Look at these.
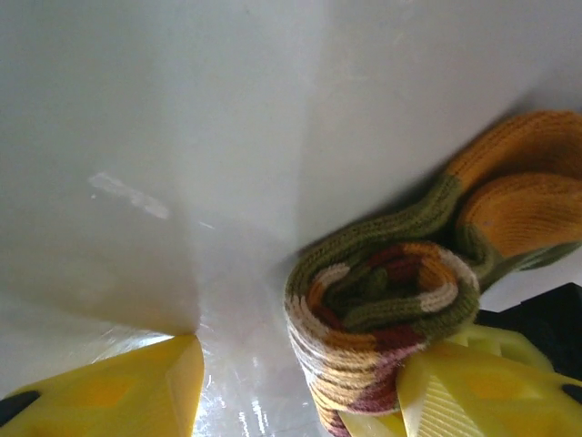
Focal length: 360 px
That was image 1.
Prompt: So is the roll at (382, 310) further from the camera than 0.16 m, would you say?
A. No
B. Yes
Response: A. No

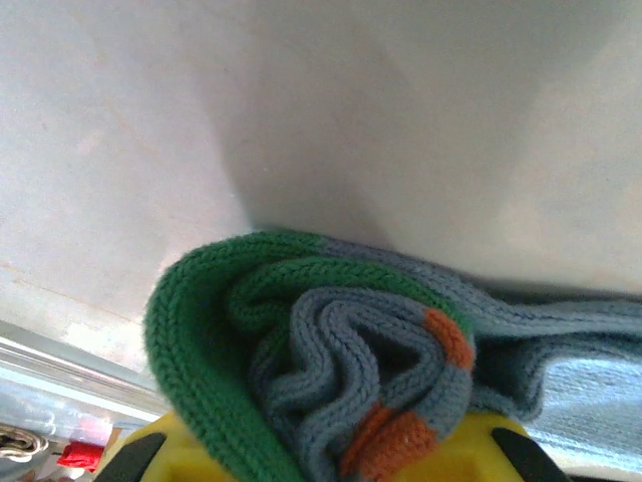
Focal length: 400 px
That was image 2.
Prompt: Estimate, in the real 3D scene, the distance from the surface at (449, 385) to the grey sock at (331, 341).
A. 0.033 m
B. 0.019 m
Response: B. 0.019 m

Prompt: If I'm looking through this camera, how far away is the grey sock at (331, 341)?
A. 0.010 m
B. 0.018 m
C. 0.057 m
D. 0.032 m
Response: C. 0.057 m

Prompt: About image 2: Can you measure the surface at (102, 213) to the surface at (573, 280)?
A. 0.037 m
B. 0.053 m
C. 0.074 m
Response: C. 0.074 m

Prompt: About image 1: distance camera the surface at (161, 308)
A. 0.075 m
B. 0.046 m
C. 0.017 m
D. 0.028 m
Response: A. 0.075 m

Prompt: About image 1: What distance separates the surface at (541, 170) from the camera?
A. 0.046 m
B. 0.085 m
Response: B. 0.085 m

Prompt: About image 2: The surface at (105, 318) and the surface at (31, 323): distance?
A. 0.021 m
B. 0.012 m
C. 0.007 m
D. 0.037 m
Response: D. 0.037 m

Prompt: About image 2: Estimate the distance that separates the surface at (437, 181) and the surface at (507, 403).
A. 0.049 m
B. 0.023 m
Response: A. 0.049 m

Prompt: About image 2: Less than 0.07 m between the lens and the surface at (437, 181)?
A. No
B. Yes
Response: B. Yes

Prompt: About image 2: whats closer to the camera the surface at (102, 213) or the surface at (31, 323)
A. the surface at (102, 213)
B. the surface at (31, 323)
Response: A. the surface at (102, 213)

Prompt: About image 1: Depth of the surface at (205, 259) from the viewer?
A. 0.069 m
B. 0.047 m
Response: A. 0.069 m

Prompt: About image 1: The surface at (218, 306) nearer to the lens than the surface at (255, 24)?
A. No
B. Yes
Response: A. No

